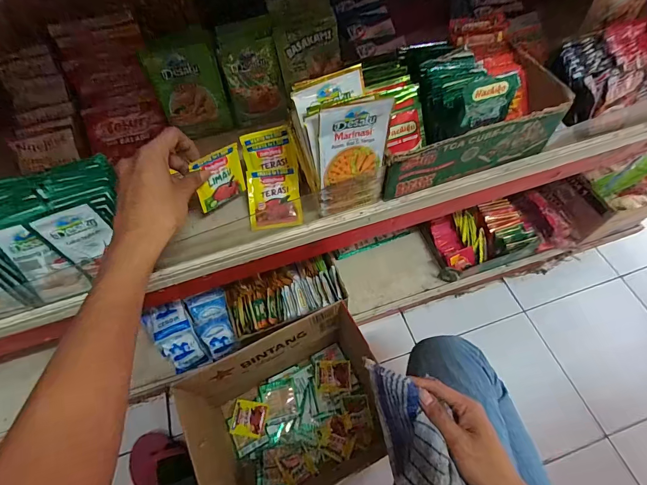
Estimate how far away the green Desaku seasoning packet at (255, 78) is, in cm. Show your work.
Edges: (241, 20), (264, 125)
Actual span ≈ 16.8 cm
Span in pixels = √((264 − 241)² + (125 − 20)²) = 107 px
Focal length ≈ 350 px
Distance from the camera = focal length × actual span / span in pixels = 350 × 16.8 / 107 = 55.0 cm
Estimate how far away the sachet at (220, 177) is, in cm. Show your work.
Edges: (211, 152), (227, 202)
Actual span ≈ 6.6 cm
Span in pixels = √((227 − 211)² + (202 − 152)²) = 52 px
Distance from the camera = focal length × actual span / span in pixels = 350 × 6.6 / 52 = 44.4 cm
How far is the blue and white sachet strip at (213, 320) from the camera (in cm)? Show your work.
Edges: (203, 293), (224, 356)
Actual span ≈ 14.8 cm
Span in pixels = √((224 − 203)² + (356 − 293)²) = 66 px
Distance from the camera = focal length × actual span / span in pixels = 350 × 14.8 / 66 = 78.5 cm
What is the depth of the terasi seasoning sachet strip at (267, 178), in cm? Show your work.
Edges: (265, 129), (278, 227)
Actual span ≈ 13.1 cm
Span in pixels = √((278 − 265)² + (227 − 129)²) = 99 px
Distance from the camera = focal length × actual span / span in pixels = 350 × 13.1 / 99 = 46.3 cm
